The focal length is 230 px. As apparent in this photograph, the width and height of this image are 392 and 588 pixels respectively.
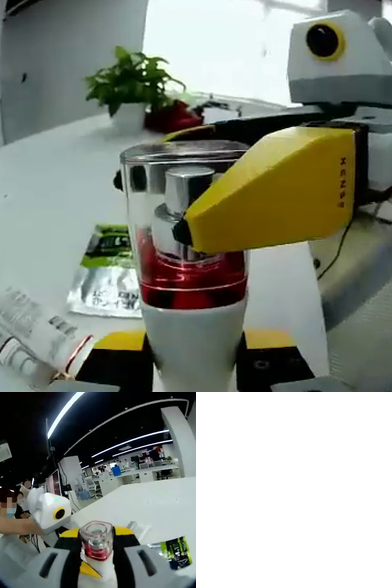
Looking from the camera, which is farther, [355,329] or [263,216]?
[355,329]

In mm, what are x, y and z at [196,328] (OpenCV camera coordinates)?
(0, 43, 68)

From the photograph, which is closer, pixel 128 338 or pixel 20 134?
pixel 128 338

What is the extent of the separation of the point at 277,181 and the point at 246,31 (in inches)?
93.48

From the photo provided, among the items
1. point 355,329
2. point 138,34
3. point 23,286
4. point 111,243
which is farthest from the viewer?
point 138,34

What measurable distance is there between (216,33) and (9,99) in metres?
2.565

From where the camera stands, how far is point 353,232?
1807 mm

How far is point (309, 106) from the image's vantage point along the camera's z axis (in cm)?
12.9

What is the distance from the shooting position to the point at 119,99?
2.561ft

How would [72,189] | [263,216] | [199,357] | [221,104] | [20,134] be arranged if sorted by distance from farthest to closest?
[20,134], [221,104], [72,189], [199,357], [263,216]

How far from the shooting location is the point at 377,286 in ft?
0.590

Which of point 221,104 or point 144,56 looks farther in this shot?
point 221,104

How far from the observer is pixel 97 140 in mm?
783

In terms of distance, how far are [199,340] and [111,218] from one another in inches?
11.99

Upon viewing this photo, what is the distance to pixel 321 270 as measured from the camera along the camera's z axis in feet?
4.437

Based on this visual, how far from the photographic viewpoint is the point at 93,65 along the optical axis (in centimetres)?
200.0

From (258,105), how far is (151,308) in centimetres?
217.4

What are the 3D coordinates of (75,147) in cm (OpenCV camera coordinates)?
(-39.9, -17.5, 70.4)

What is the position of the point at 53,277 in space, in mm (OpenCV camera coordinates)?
(-165, 90, 222)

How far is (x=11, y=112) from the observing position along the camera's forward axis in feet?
7.148

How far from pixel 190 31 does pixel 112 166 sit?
6.498 feet

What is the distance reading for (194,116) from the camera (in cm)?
90.3

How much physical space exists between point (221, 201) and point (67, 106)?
2.785 metres
